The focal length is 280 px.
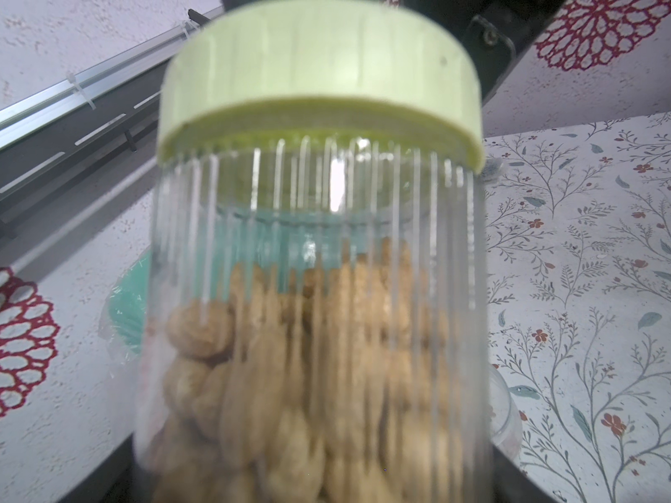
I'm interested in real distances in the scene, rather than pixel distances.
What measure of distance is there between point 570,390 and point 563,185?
0.326 metres

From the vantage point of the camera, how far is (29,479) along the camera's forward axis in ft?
1.101

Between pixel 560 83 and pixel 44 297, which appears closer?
pixel 44 297

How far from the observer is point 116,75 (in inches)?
14.94

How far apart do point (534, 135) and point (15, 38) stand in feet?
2.745

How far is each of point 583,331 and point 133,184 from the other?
626 mm

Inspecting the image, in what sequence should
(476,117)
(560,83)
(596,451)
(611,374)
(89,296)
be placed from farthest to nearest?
(560,83) → (89,296) → (611,374) → (596,451) → (476,117)

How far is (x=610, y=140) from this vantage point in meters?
0.521

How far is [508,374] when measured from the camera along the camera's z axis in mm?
334

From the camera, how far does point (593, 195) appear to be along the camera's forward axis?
0.457m

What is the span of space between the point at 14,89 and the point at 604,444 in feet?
2.351

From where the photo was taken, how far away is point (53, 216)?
34.1 centimetres

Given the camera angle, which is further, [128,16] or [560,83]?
[560,83]

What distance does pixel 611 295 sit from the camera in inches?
13.97

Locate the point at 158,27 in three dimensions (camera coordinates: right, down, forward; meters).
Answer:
(-0.293, -0.348, 0.439)

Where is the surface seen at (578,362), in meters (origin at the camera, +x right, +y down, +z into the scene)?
(0.253, 0.109, 0.321)

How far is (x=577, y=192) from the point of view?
47.1 cm

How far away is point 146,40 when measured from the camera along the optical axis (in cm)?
42.6

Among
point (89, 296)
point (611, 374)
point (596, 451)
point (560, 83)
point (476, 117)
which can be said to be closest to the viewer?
point (476, 117)

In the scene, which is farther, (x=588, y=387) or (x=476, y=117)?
(x=588, y=387)

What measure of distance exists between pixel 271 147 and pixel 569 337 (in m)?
0.410

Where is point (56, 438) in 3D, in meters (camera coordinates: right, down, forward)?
(-0.382, 0.241, 0.354)

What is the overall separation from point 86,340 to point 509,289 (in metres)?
0.594
